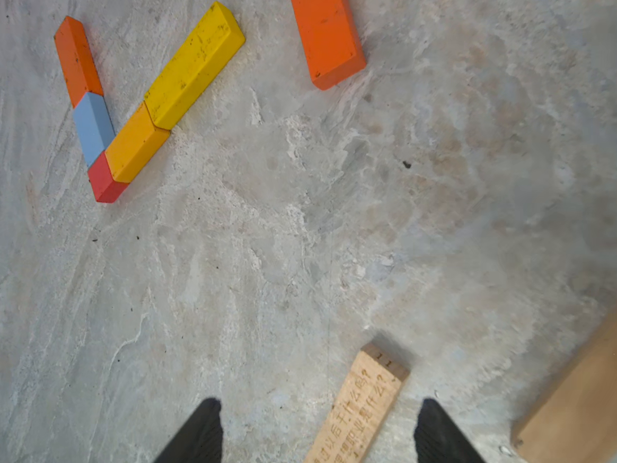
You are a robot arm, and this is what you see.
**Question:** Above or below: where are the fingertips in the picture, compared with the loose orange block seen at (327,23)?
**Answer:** below

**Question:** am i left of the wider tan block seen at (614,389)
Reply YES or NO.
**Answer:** YES

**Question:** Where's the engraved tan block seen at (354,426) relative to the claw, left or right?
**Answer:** right

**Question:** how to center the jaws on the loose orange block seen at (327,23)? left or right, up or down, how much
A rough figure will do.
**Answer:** right: 0 centimetres, then up: 9 centimetres

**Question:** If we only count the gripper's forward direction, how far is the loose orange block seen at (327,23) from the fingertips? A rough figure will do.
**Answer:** 16 centimetres

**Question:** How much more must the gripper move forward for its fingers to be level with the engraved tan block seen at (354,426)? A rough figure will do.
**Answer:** 5 centimetres

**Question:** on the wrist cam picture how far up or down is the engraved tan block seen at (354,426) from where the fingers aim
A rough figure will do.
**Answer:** down: 8 centimetres

